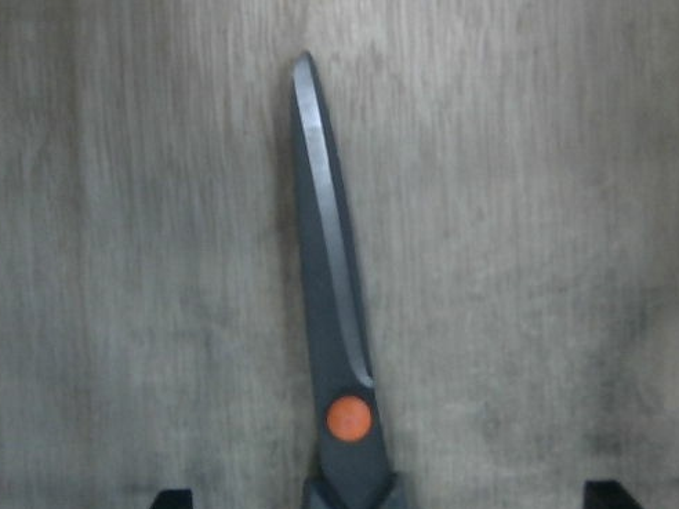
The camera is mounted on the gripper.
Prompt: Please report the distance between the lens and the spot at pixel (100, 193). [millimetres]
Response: 142 millimetres, roughly.

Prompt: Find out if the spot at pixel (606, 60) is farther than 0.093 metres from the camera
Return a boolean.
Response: true

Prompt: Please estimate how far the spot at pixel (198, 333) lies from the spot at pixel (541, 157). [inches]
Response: Looks like 3.5 inches.

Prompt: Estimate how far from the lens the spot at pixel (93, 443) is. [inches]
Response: Approximately 5.8 inches.

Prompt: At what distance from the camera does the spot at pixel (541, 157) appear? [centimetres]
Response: Looks like 14.7 centimetres.

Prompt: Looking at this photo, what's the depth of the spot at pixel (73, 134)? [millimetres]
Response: 141 millimetres or so.

